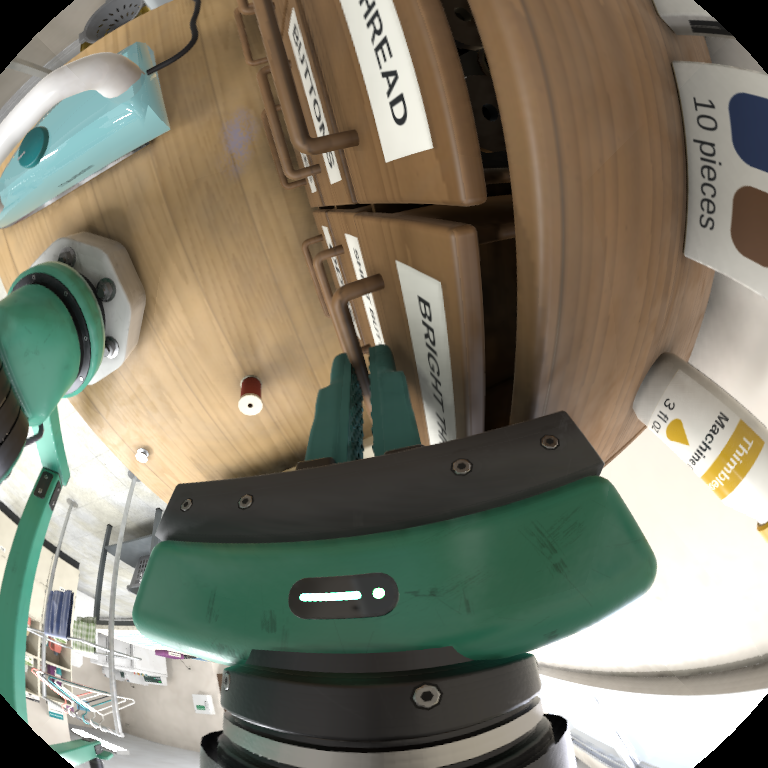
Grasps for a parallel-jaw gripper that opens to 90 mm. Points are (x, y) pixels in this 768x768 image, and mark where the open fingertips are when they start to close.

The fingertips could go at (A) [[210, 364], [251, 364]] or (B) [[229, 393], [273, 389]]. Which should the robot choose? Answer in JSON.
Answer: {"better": "B", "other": "misses"}

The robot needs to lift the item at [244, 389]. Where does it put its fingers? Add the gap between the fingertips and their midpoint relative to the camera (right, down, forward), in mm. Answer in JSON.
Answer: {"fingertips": [[231, 389], [270, 391]], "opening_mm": 51, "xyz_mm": [-167, 8, 348]}

